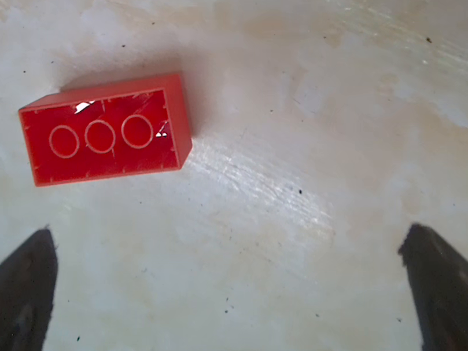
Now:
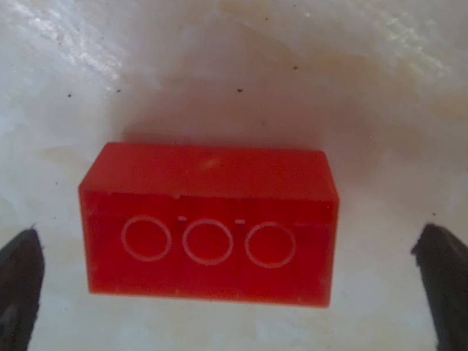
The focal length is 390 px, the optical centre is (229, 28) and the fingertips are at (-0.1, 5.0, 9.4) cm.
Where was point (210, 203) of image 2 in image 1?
[96, 108]
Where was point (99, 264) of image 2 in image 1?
[38, 165]
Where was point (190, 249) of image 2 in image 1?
[90, 144]
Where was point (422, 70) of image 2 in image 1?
[231, 7]
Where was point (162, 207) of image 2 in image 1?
[69, 116]
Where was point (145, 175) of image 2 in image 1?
[59, 99]
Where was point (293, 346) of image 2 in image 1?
[205, 242]
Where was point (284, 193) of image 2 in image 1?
[138, 91]
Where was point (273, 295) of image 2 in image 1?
[146, 168]
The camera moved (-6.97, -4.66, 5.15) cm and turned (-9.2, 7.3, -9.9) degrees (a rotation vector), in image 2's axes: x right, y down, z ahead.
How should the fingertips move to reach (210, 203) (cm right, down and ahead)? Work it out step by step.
Same point in image 1: (96, 108)
Lens distortion: small
Without the rotation = (96, 108) rotated by (9.2, -7.3, 9.9) degrees = (33, 18)
Disparity in y = 18 − 203 = -185 px
Pixels from centre = 18 − 28 = -10 px
Depth = (focal length × move down − pixels from centre × move ahead) / disparity = (390 × (-4.66) − (-10) × 5.15) / (-185) = (-1817.4 − (-51.5)) / (-185) = -1765.9 / (-185) = 9.5 cm
Right of the camera ≈ -0.5 cm
Down from the camera ≈ 4.0 cm
Offset = (right, down, depth) − fingertips = (-0.5, 4.0, 9.5) − (-0.1, 5.0, 9.4) = (-0.4, -1.0, 0.1) cm
Is that point where the fingertips would close? maybe
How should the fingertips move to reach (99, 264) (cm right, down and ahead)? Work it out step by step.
Same point in image 1: (38, 165)
Lens distortion: small
Without the rotation = (38, 165) rotated by (9.2, -7.3, 9.9) degrees = (-36, 66)
Disparity in y = 66 − 264 = -198 px
Pixels from centre = 66 − 28 = 38 px
Depth = (focal length × move down − pixels from centre × move ahead) / disparity = (390 × (-4.66) − 38 × 5.15) / (-198) = (-1817.4 − 195.7) / (-198) = -2013.1 / (-198) = 10.2 cm
Right of the camera ≈ -3.4 cm
Down from the camera ≈ 5.8 cm
Offset = (right, down, depth) − fingertips = (-3.4, 5.8, 10.2) − (-0.1, 5.0, 9.4) = (-3.3, 0.8, 0.8) cm
Is that point where the fingertips would close? maybe
